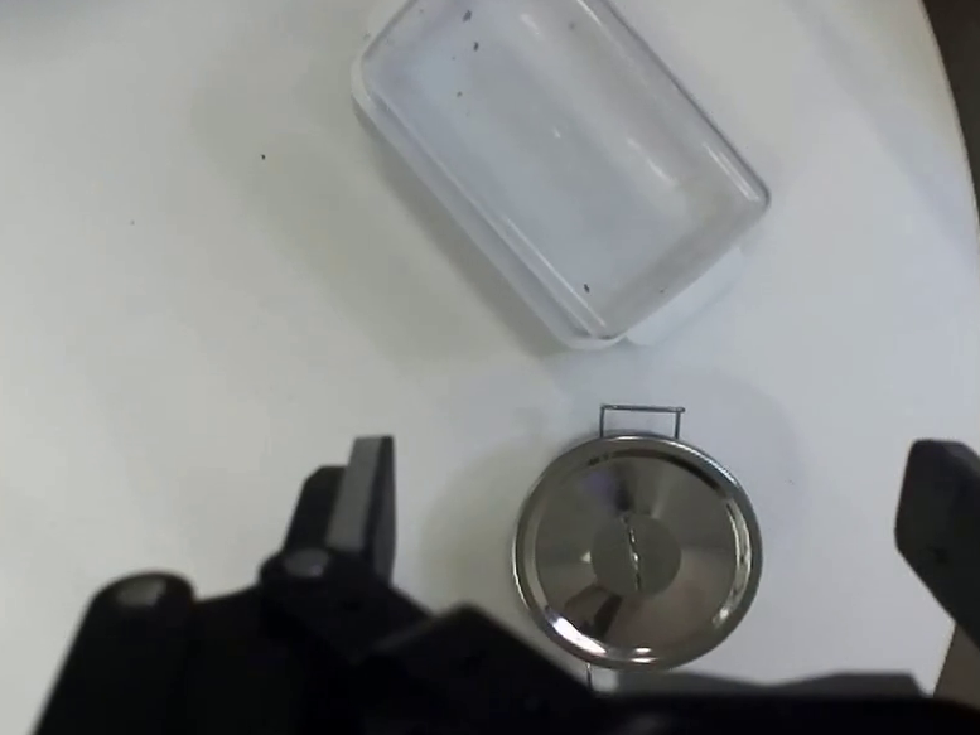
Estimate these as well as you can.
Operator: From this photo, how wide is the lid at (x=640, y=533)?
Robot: 9.8 centimeters
